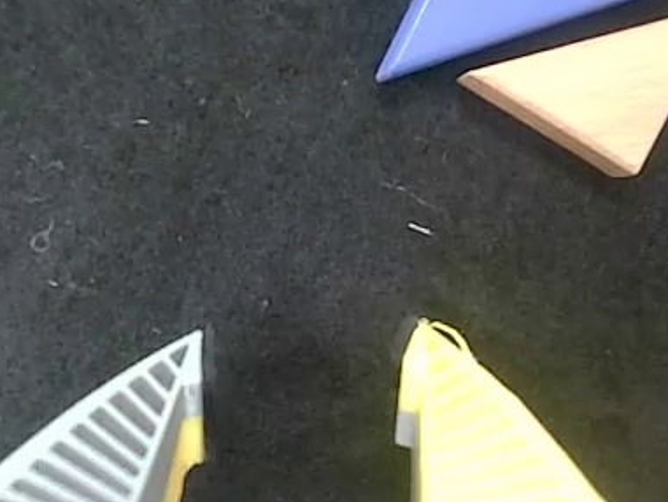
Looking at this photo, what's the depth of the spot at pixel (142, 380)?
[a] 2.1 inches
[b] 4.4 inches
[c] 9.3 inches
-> [b] 4.4 inches
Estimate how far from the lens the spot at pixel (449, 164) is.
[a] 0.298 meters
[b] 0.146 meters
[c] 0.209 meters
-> [b] 0.146 meters
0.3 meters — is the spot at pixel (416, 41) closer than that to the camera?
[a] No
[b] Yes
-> [b] Yes
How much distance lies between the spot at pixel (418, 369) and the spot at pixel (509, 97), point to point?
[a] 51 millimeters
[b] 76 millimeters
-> [a] 51 millimeters
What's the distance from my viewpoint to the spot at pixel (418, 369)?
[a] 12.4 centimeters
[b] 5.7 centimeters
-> [a] 12.4 centimeters
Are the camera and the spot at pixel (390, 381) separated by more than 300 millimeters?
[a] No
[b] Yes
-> [a] No
